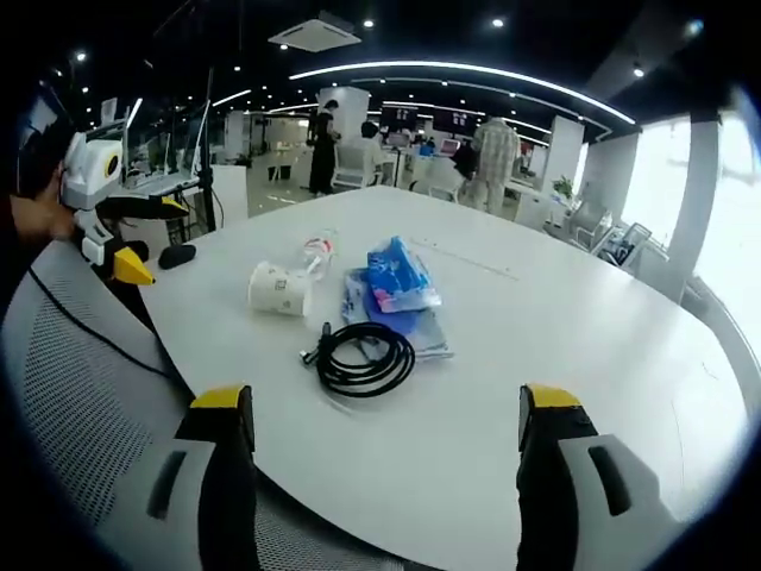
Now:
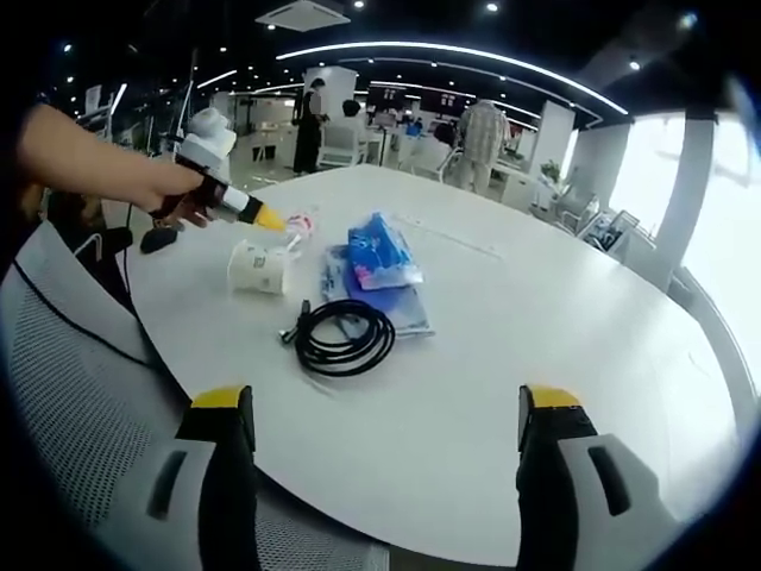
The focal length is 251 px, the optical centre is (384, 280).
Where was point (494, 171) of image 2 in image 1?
[507, 190]
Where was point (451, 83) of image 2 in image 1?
[462, 102]
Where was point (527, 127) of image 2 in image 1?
[538, 144]
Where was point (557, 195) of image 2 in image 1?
[570, 211]
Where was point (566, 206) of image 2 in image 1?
[579, 222]
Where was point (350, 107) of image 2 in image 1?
[368, 130]
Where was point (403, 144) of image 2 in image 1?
[417, 164]
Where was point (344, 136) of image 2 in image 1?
[356, 155]
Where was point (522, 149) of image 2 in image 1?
[534, 166]
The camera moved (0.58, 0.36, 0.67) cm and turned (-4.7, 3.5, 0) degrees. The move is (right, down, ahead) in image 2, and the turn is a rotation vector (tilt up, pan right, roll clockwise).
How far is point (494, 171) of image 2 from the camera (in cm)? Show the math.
Match in image 1: (507, 190)
Lens distortion: too large to triangulate
Depth by eye ≈ 278.4 cm
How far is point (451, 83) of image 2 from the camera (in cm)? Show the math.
Match in image 1: (462, 102)
Lens distortion: too large to triangulate
Depth by eye ≈ 415.5 cm
